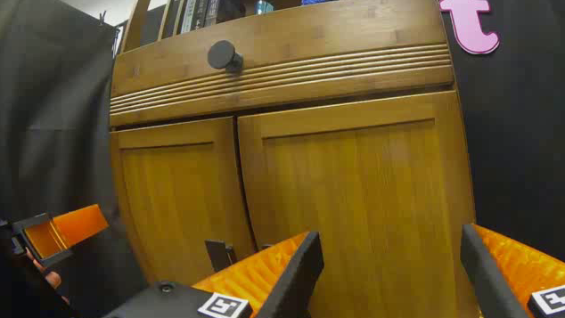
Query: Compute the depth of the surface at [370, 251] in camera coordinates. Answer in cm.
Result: about 32.7 cm
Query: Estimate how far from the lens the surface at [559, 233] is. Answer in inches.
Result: about 23.1 in
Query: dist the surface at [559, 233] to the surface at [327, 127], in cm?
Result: about 92.4 cm
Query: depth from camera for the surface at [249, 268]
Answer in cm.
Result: about 11.7 cm
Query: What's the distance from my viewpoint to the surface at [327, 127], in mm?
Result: about 329 mm
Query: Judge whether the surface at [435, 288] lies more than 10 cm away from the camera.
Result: yes
